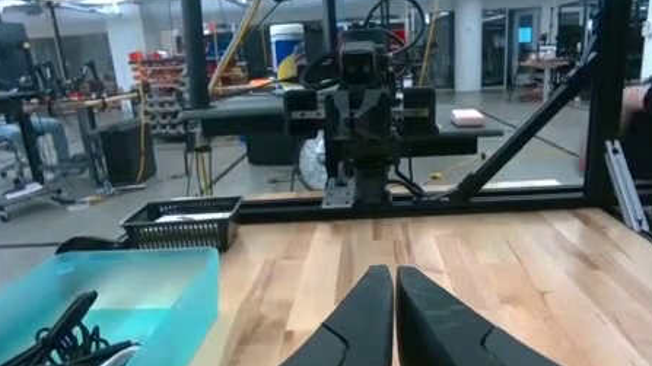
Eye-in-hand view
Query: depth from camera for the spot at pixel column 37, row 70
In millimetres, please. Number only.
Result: 3691
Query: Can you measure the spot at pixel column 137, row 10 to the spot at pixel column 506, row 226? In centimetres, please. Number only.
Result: 465.8
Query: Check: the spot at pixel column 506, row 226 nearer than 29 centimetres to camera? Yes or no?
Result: no
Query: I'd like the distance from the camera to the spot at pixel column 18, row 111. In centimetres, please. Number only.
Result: 357.8
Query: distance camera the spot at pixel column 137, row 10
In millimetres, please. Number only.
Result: 4536
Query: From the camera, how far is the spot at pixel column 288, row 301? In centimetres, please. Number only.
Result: 52.6
